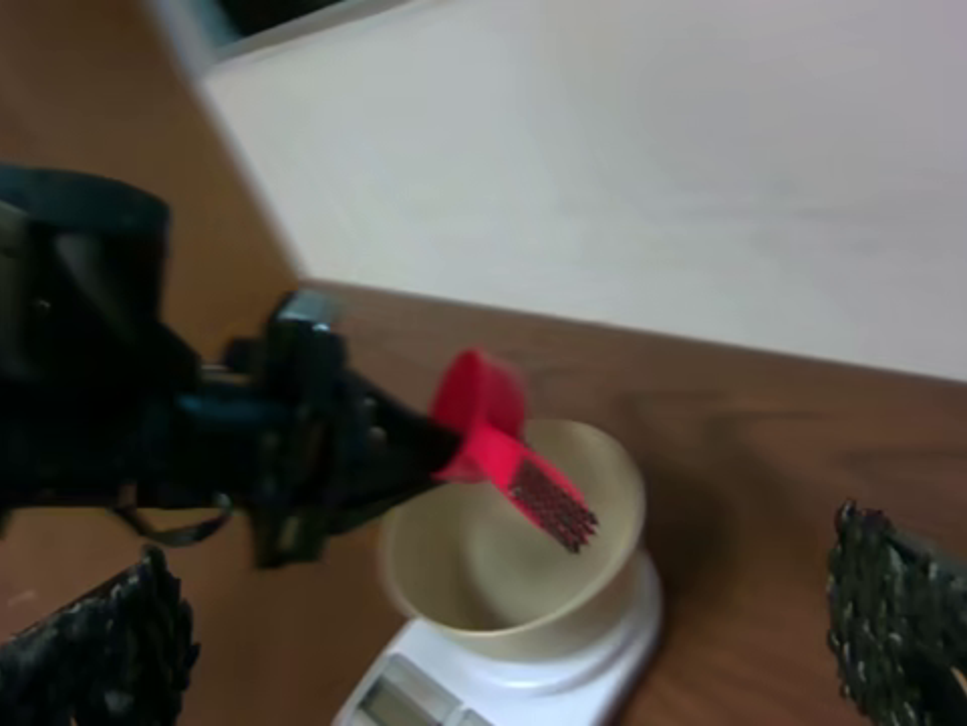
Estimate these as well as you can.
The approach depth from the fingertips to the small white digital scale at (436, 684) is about 8.9 inches.
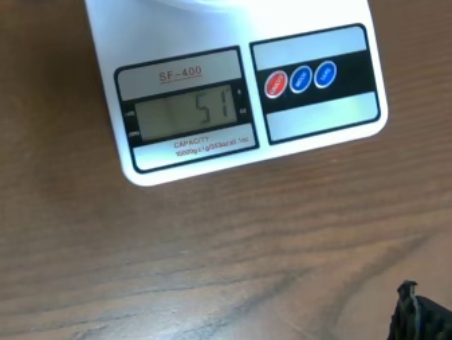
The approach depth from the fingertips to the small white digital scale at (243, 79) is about 6.1 inches.
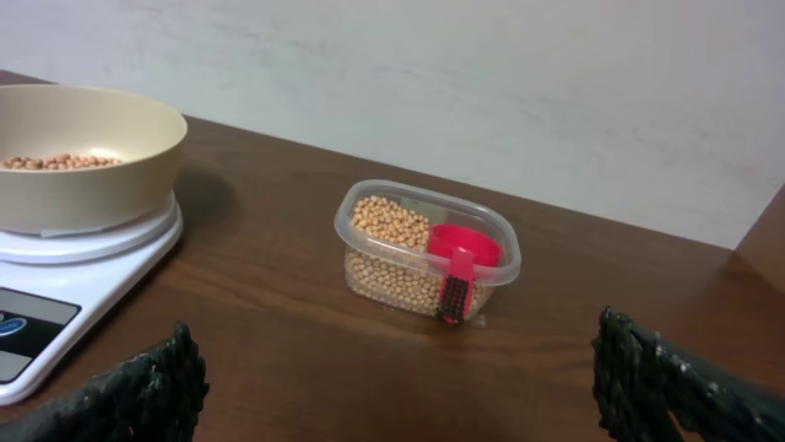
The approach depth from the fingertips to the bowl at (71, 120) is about 11.2 inches.
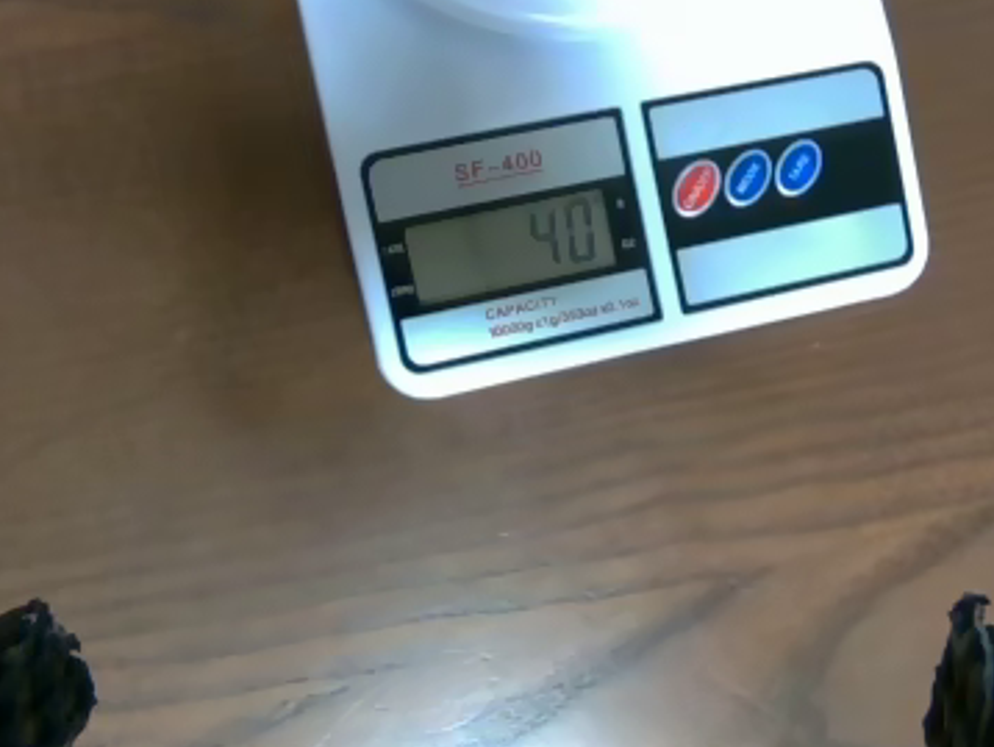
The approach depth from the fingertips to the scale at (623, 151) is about 6.2 inches.
